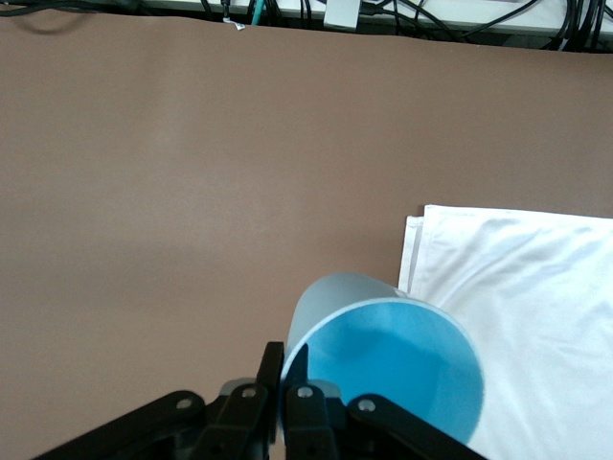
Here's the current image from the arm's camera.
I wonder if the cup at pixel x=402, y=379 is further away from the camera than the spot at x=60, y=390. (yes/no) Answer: no
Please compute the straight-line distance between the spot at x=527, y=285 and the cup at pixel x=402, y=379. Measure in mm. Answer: Around 310 millimeters.
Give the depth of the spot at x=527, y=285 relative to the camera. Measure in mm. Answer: About 423 millimeters.
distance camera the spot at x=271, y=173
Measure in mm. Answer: Roughly 439 millimeters.
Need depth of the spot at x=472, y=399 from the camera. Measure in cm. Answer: Roughly 14.9 centimeters.
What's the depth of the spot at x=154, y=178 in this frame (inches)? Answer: Roughly 17.5 inches.
